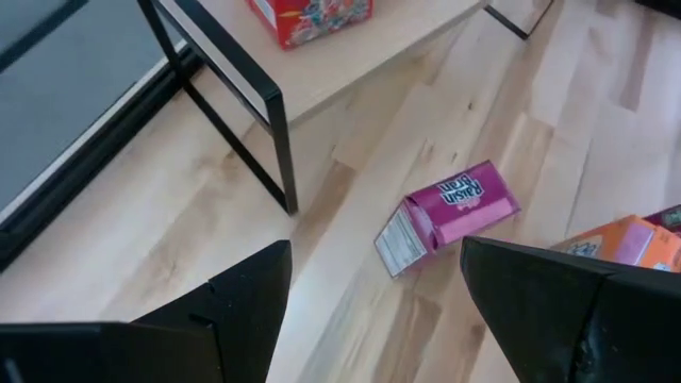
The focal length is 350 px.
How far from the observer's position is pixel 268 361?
0.276ft

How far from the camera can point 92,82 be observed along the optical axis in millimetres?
1335

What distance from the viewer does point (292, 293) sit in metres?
0.32

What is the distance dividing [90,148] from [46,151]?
1.20 m

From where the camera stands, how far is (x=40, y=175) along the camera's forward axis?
326 mm

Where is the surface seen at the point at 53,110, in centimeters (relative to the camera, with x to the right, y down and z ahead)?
(-108.5, -31.4, 127.2)

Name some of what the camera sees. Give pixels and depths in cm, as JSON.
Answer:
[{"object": "magenta box", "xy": [447, 216], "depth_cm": 22.4}, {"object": "black shelf leg", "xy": [282, 147], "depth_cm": 23.2}]

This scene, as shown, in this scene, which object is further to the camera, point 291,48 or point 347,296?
point 347,296

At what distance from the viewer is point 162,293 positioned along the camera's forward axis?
0.31 metres

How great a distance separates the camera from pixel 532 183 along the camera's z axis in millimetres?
385

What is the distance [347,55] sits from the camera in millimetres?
238

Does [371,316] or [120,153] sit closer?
[371,316]

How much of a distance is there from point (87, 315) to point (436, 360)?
0.31 metres

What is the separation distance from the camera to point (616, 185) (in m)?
0.39

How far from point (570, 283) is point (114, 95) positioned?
1611 mm

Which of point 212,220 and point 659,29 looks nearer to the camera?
point 212,220

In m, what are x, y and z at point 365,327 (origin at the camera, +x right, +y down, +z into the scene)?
(0.020, 0.120, 0.309)

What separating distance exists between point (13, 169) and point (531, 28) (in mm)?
1571
